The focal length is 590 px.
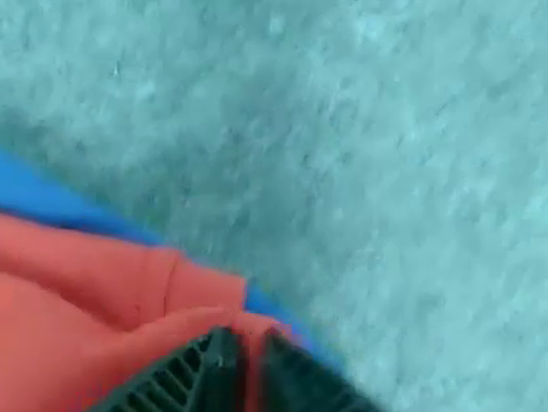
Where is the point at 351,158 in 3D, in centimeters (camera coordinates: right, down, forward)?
(3.0, -1.8, 23.3)

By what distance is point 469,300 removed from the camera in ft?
0.750

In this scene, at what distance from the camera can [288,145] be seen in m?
0.228

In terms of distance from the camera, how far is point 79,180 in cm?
20.5

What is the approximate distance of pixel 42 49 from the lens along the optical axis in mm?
215

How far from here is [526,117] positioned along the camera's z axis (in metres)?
0.259

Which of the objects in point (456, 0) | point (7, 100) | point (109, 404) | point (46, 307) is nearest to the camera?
point (109, 404)

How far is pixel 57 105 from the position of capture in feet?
0.690

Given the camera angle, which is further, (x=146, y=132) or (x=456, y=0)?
(x=456, y=0)

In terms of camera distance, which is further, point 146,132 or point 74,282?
point 146,132

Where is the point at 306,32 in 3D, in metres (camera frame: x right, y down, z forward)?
(0.013, -0.069, 0.244)

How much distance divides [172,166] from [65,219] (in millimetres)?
58

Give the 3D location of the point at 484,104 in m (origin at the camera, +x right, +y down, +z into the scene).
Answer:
(0.090, -0.043, 0.256)

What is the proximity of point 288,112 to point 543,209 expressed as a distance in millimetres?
115

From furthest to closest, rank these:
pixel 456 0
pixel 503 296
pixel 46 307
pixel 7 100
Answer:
pixel 456 0 → pixel 503 296 → pixel 7 100 → pixel 46 307

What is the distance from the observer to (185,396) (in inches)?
4.25

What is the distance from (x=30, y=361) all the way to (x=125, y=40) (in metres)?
0.134

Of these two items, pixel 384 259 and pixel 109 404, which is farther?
pixel 384 259

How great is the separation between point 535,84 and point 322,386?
0.685 ft

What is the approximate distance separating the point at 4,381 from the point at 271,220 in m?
0.112

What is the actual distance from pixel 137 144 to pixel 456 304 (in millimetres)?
134

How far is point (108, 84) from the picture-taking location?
21.7cm

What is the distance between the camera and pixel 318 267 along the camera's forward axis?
0.713 feet
